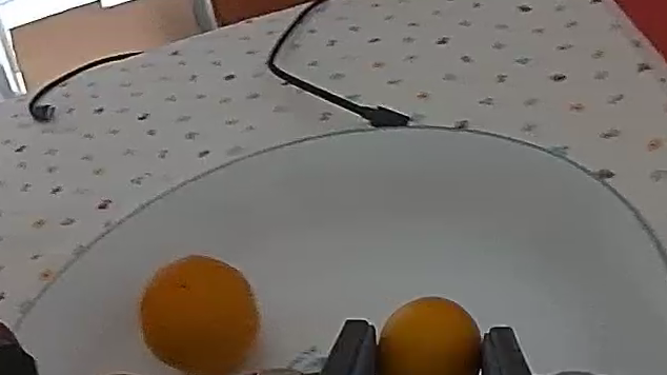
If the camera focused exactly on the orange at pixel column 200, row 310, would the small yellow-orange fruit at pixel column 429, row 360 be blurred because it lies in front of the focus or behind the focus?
In front of the focus.

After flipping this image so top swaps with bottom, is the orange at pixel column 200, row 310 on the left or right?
Left.

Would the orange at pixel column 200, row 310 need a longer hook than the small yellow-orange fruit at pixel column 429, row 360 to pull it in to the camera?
Yes.

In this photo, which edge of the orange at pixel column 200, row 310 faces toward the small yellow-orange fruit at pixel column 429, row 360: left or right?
Right.

